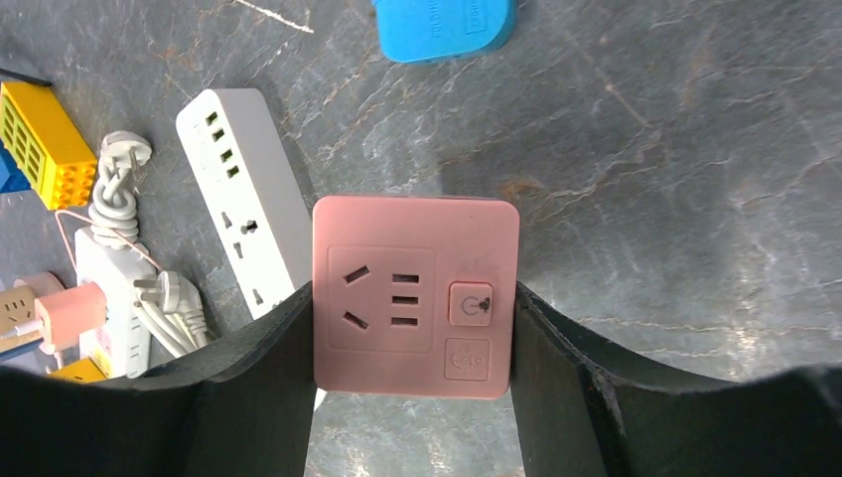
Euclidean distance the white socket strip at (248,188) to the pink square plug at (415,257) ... 151 mm
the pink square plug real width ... 58 mm
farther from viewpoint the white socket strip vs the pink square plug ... The white socket strip
